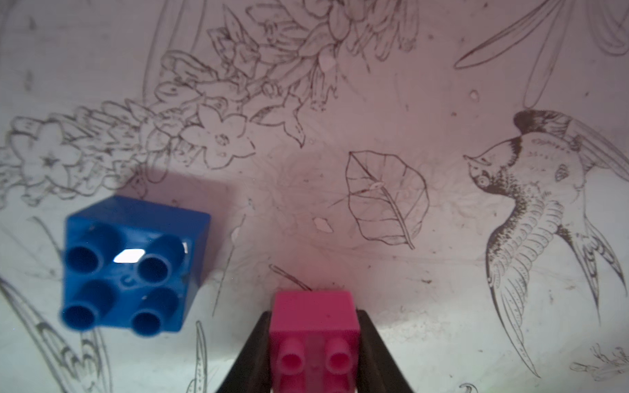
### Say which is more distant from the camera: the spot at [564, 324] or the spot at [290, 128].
the spot at [564, 324]

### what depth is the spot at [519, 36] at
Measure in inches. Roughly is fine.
approximately 3 in

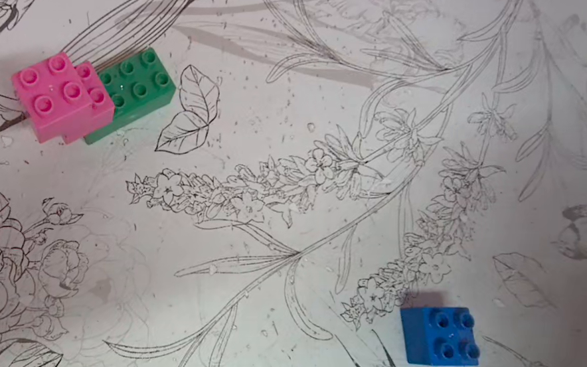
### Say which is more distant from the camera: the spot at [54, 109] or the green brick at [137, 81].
the green brick at [137, 81]

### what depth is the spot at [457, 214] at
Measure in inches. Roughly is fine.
approximately 14 in

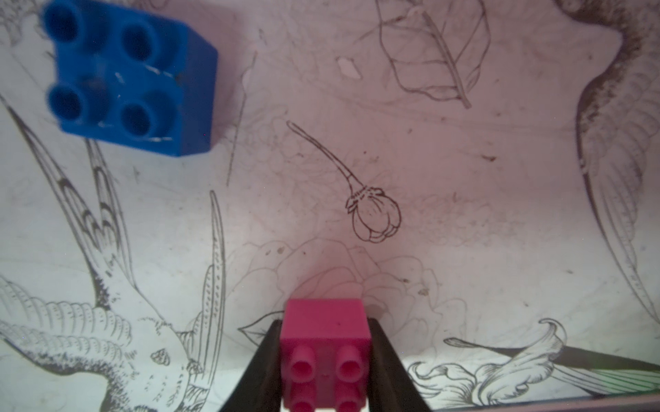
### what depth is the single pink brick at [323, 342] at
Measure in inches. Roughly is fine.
approximately 3 in

